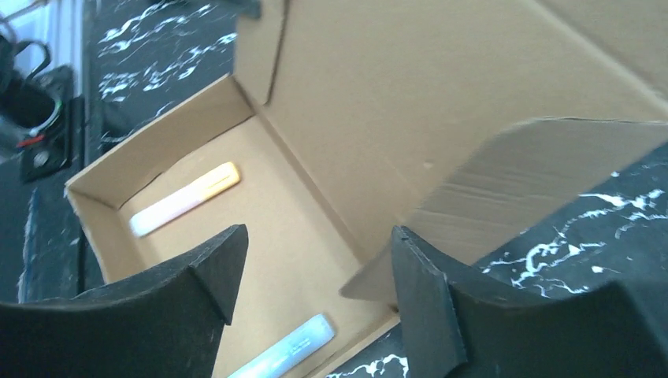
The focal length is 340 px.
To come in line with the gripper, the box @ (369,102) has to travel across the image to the left.
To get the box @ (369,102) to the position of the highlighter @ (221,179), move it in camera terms 139 millimeters to the left, 42 millimeters down and 143 millimeters forward.
